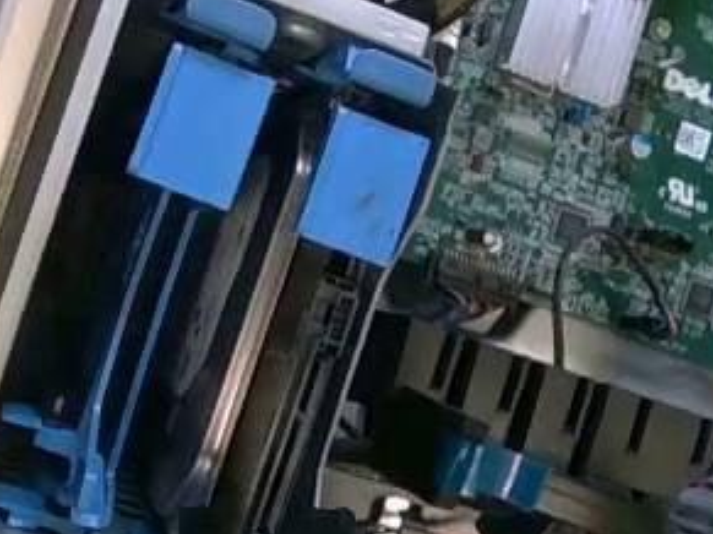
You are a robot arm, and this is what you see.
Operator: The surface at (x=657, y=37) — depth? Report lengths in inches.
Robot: 14.5 inches
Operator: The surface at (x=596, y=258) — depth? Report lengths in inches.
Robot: 14.4 inches
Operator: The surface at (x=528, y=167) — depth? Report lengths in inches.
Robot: 14.0 inches
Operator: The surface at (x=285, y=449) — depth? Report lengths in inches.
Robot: 7.6 inches
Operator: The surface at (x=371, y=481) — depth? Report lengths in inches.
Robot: 9.8 inches
